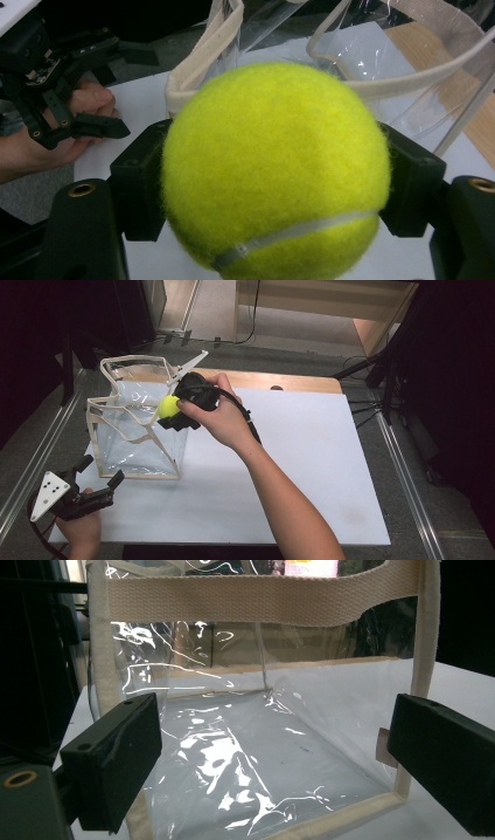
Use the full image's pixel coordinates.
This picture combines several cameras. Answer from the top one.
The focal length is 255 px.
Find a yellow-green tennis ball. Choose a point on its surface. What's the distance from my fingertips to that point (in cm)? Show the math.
Where the fingertips would meet: at (267, 155), depth ≈ 11.2 cm
Yellow-green tennis ball: at (274, 169), depth ≈ 5.7 cm
Ahead = object depth − fingertip depth = 5.7 − 11.2 = -5.5 cm
Right of the fingertips ≈ -0.3 cm
Down from the fingertips ≈ 0.0 cm
Distance = √(ahead² + right² + down²) = √((-5.5)² + (-0.3)² + 0.0²) = 5.5 cm
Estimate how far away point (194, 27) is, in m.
1.324
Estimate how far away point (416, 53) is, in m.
0.395
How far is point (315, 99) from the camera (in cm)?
6.4
